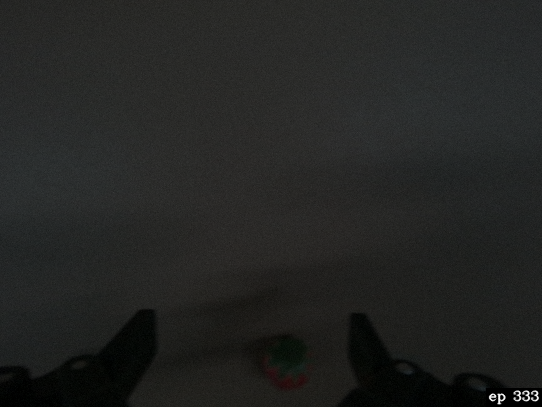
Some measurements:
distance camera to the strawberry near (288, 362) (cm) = 20.4
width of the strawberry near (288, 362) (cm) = 3.0
